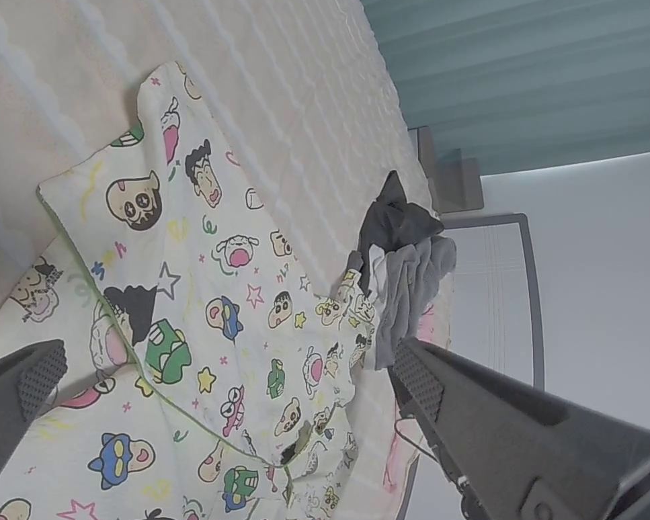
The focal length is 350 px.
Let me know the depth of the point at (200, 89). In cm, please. 28.5
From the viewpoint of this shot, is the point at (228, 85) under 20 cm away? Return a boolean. false
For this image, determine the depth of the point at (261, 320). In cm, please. 37.2
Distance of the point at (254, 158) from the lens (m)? 0.369
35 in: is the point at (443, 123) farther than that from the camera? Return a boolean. true
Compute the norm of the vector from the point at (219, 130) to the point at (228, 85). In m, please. 0.067
